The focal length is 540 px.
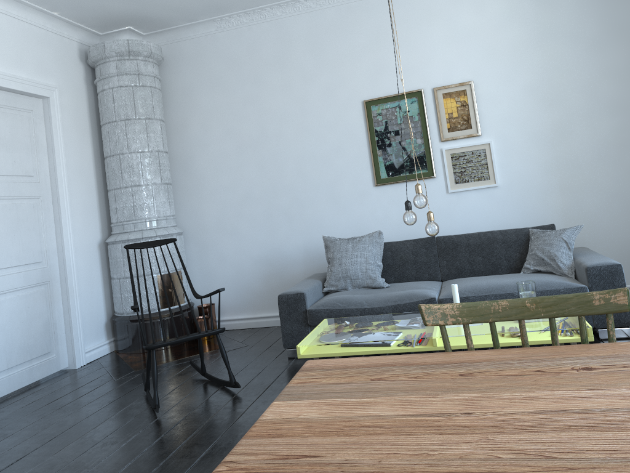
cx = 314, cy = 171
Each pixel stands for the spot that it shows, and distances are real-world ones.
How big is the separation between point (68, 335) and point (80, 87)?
2.29m

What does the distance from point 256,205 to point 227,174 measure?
0.44 m

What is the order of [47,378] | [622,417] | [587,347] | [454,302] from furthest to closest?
[47,378], [454,302], [587,347], [622,417]

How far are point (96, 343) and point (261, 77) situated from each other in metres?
2.93

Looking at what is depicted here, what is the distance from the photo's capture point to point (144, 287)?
493 centimetres

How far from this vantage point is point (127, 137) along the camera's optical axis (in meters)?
5.07

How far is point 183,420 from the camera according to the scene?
305 centimetres

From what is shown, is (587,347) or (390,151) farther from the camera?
(390,151)

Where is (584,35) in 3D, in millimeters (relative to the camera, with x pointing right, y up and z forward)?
(2306, 1167, 4641)

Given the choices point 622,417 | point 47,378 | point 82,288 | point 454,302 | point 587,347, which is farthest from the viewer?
point 82,288

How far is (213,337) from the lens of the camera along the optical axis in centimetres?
512

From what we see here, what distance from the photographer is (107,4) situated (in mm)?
4783

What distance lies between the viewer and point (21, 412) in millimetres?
3584

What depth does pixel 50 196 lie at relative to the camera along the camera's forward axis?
470 centimetres

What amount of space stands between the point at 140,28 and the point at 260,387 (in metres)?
3.72

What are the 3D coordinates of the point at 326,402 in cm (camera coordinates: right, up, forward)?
(2, -45, 105)

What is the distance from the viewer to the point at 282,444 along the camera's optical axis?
89cm

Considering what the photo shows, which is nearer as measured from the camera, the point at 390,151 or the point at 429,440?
the point at 429,440

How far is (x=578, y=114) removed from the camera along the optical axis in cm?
463

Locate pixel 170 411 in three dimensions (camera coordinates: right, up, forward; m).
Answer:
(-0.87, -1.43, 3.24)

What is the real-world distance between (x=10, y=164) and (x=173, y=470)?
2.95 m

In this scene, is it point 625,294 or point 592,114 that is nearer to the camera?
point 625,294

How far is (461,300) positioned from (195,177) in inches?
118
